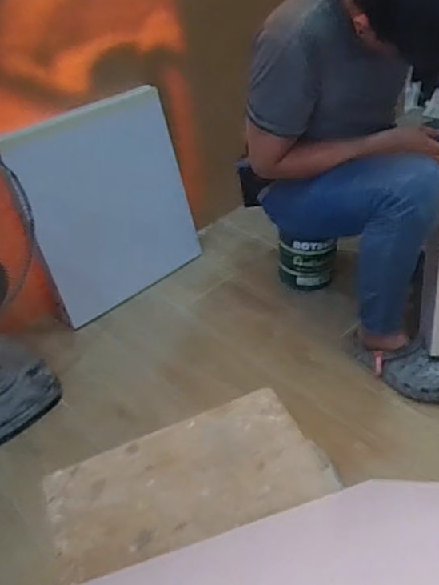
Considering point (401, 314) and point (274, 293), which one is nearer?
point (401, 314)

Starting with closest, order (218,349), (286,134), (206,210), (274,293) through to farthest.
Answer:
(286,134)
(218,349)
(274,293)
(206,210)

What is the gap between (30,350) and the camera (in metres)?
1.491

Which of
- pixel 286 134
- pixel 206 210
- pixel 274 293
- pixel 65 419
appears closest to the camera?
pixel 286 134

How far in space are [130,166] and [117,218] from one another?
0.146 meters

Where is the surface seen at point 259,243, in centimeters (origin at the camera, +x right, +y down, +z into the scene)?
(13.9, -17.0, 185.4)

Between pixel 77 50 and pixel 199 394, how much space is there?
0.895m

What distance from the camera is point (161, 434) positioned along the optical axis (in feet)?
2.576

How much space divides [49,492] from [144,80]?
1139mm

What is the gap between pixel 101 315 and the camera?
60.35 inches

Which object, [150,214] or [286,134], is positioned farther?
[150,214]

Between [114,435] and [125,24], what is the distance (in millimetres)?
1028

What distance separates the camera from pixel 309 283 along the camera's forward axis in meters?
1.509

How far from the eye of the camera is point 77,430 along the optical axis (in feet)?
3.901

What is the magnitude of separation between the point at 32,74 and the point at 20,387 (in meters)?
0.735

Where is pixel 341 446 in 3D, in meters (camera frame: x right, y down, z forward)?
(0.260, 0.326, 1.130)

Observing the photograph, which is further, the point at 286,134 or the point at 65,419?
the point at 65,419

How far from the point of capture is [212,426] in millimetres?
776

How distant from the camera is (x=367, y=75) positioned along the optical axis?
40.42 inches

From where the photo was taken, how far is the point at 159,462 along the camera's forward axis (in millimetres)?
743

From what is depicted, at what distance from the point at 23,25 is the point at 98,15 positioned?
0.634 ft

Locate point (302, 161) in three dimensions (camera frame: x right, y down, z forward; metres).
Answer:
(0.172, -0.272, 1.101)

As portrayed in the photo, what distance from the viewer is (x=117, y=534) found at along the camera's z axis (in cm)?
66.7
